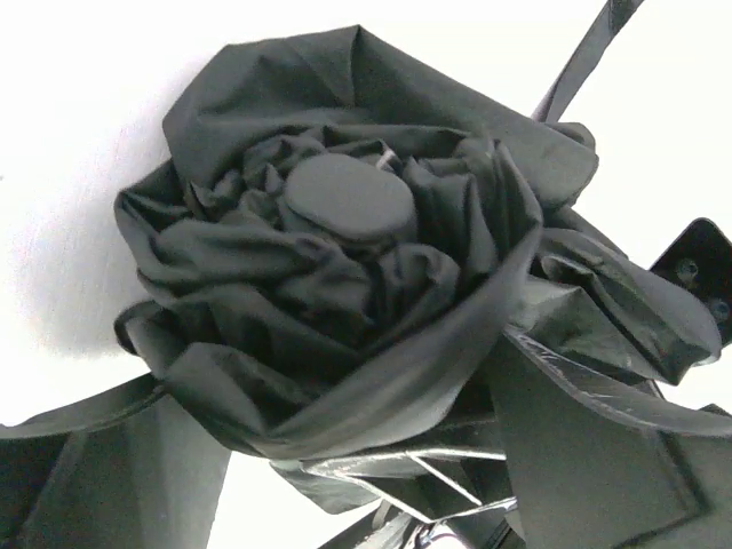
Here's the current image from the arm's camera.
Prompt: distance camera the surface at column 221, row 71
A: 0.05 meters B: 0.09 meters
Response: B: 0.09 meters

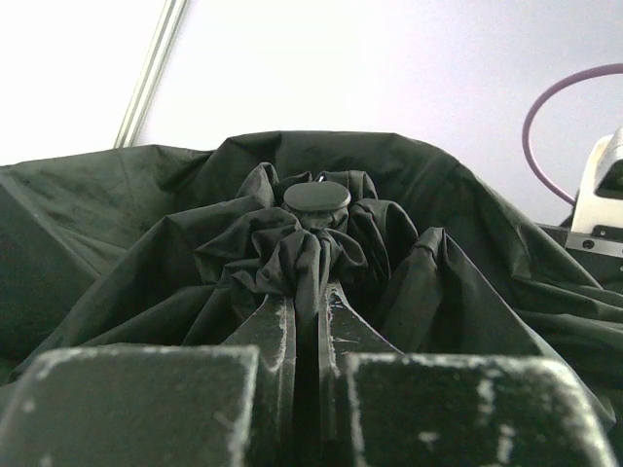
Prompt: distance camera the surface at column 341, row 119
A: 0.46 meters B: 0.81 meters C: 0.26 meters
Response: B: 0.81 meters

